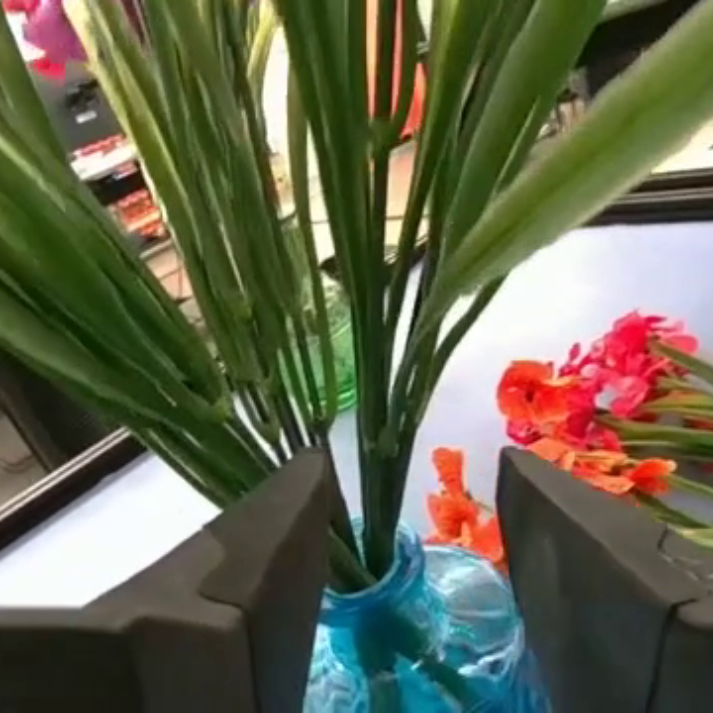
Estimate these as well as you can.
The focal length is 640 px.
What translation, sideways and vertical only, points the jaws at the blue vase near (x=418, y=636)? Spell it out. Right by zero centimetres, then down by five centimetres.
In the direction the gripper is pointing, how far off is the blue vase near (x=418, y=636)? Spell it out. One centimetre.
